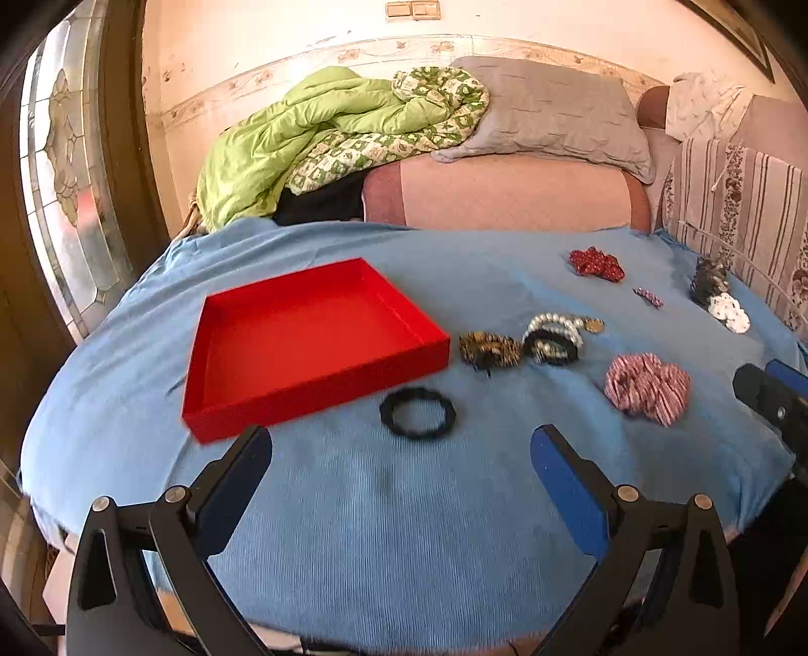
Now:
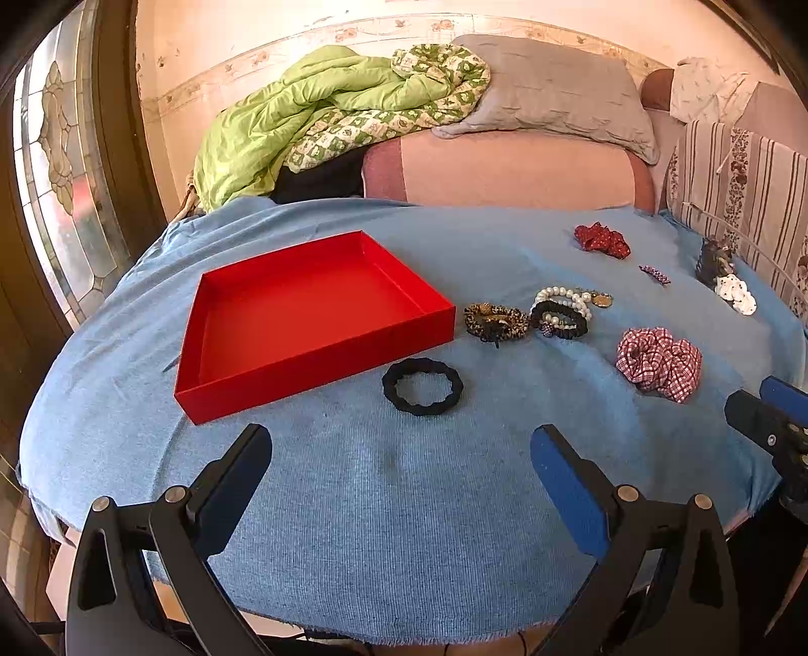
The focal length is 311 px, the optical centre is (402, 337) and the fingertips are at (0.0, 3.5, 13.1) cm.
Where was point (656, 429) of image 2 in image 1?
[643, 452]
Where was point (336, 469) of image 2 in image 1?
[336, 490]
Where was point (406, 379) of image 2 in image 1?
[402, 407]
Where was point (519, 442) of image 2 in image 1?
[509, 468]
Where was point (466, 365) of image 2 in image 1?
[459, 393]
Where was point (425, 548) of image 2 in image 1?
[419, 563]
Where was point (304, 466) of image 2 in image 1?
[305, 486]
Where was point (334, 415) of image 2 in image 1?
[334, 439]
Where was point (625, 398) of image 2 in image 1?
[613, 424]
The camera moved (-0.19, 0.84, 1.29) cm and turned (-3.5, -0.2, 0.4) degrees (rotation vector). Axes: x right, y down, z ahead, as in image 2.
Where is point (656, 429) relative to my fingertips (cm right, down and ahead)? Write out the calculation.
In image 1: (643, 452)
Lens distortion: too large to triangulate
Estimated depth ≈ 15.9 cm
Right of the camera ≈ 18.2 cm
Down from the camera ≈ 6.6 cm
Offset = (right, down, depth) - fingertips = (18.2, 6.6, 15.9) - (0.0, 3.5, 13.1) = (18.2, 3.1, 2.8) cm
Would closing now pinch that exact spot? no
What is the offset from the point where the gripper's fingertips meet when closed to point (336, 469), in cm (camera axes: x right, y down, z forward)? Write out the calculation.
In image 1: (336, 490)
Lens distortion: too large to triangulate
Estimated depth ≈ 18.0 cm
Right of the camera ≈ -4.1 cm
Down from the camera ≈ 8.3 cm
Offset = (right, down, depth) - fingertips = (-4.1, 8.3, 18.0) - (0.0, 3.5, 13.1) = (-4.1, 4.8, 4.9) cm
Would closing now pinch that exact spot? no
